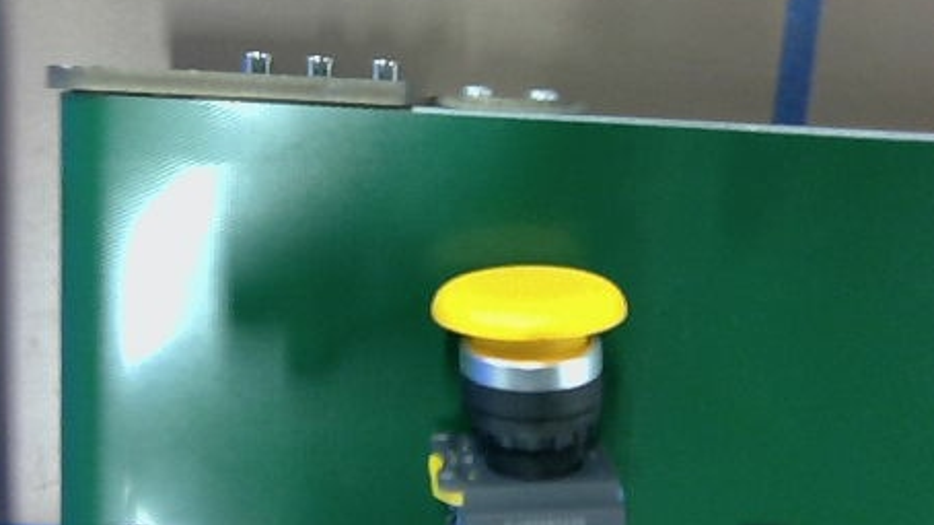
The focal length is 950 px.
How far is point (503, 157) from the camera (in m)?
0.212
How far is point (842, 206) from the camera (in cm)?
21.3
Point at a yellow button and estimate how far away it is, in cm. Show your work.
Pixel: (511, 303)
Endpoints: (430, 307), (626, 307)
Size in the image = 626 - 430 = 196 px
Physical size ≈ 4.3 cm
Distance = focal length × physical size / size in the image = 950 × 4.3 / 196 = 20.8 cm
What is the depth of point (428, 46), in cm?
27.7
